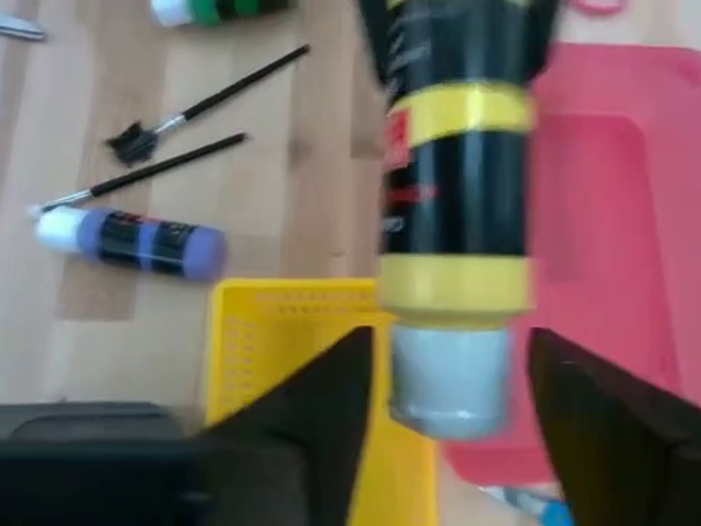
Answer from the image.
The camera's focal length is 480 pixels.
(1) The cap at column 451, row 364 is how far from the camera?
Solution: about 9.0 cm
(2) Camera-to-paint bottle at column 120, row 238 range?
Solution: about 27.5 cm
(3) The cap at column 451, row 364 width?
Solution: about 2.3 cm
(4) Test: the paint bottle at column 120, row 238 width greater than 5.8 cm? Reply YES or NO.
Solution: NO
